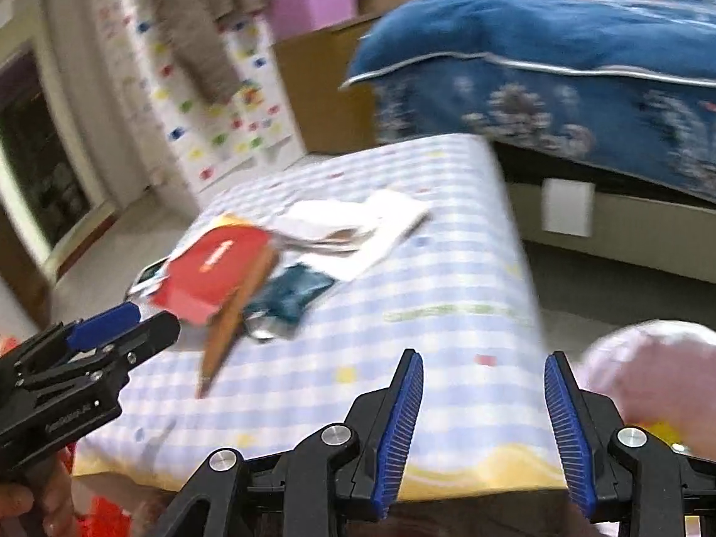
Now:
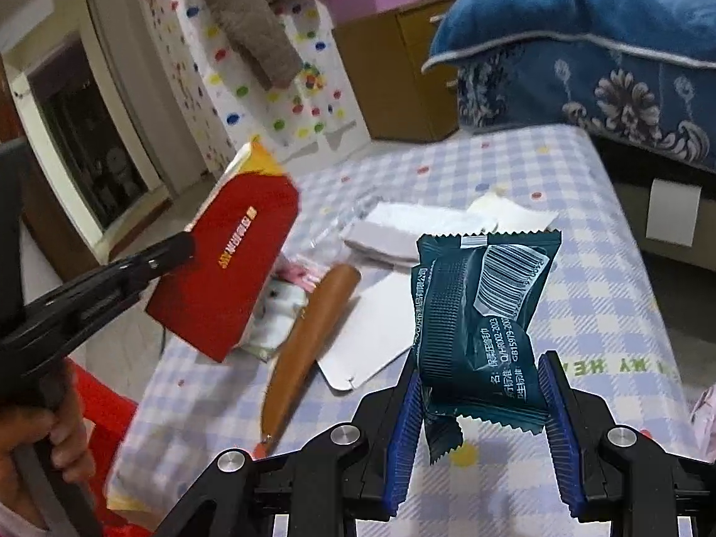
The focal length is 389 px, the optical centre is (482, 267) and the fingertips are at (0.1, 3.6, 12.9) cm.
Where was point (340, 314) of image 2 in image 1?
[263, 287]
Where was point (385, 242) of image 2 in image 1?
[299, 230]
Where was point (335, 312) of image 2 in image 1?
[260, 286]
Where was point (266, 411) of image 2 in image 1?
[204, 363]
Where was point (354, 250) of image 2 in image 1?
[276, 238]
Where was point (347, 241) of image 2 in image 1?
[270, 231]
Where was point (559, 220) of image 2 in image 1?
[440, 208]
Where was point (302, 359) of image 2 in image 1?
[233, 322]
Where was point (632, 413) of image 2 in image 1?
[476, 343]
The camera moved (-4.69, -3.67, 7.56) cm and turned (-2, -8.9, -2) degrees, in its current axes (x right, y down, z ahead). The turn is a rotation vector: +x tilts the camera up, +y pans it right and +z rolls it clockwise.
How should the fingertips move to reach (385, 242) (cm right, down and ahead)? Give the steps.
In image 1: (299, 230)
Lens distortion: too large to triangulate
Depth by eye ≈ 31.9 cm
Right of the camera ≈ -8.2 cm
Down from the camera ≈ -2.1 cm
Offset = (right, down, depth) − fingertips = (-8.2, -2.1, 31.9) − (0.1, 3.6, 12.9) = (-8.3, -5.7, 19.0) cm
Would closing now pinch that exact spot? no
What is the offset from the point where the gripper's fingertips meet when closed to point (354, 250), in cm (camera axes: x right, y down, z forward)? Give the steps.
In image 1: (276, 238)
Lens distortion: too large to triangulate
Depth by eye ≈ 33.5 cm
Right of the camera ≈ -11.5 cm
Down from the camera ≈ -1.6 cm
Offset = (right, down, depth) − fingertips = (-11.5, -1.6, 33.5) − (0.1, 3.6, 12.9) = (-11.6, -5.2, 20.6) cm
Would closing now pinch that exact spot? no
